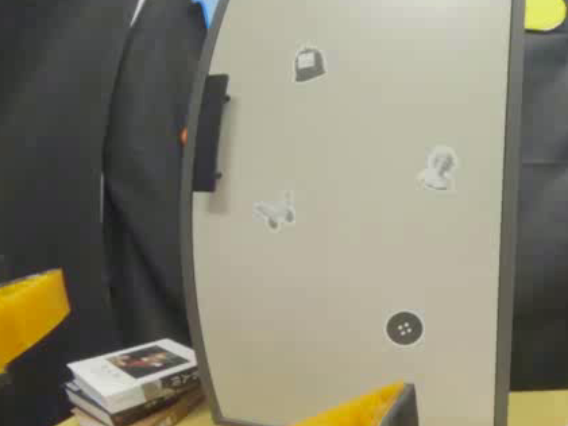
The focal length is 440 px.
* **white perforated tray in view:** No.
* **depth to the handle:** 18.9 in.
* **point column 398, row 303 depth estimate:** 17.4 in.
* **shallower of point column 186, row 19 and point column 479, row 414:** Point column 479, row 414.
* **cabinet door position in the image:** column 363, row 171
